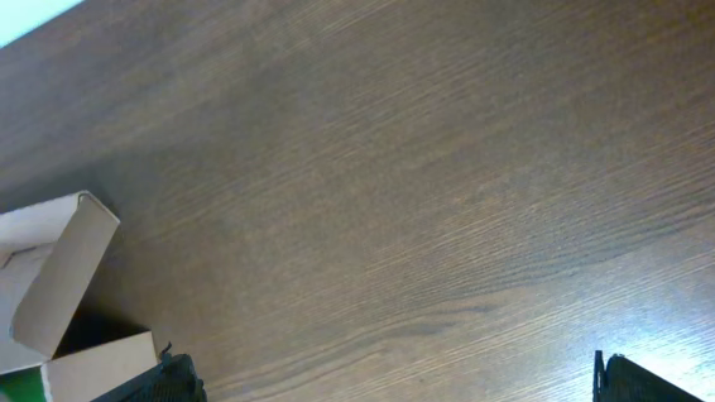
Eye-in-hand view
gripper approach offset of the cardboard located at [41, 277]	17.6 centimetres
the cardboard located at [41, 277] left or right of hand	left
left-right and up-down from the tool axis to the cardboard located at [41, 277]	left: 25.9 centimetres; down: 8.3 centimetres
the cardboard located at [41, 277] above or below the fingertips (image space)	above
